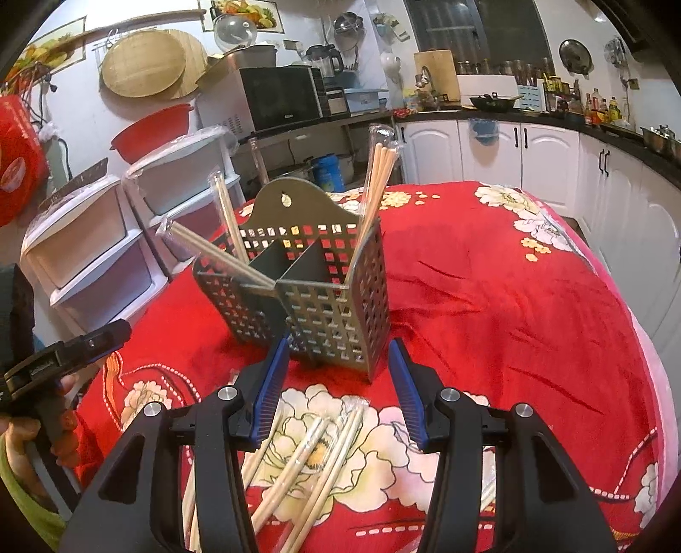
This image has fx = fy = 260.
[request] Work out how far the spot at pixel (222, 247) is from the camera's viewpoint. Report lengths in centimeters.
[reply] 26.7cm
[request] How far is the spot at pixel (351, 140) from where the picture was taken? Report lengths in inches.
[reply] 68.1in
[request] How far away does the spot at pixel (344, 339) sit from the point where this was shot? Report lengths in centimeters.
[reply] 20.5cm
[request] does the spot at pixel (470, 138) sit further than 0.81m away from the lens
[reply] yes
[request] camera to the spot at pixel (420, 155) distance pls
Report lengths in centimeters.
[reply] 155.9cm
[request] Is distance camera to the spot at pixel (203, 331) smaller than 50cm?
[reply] yes
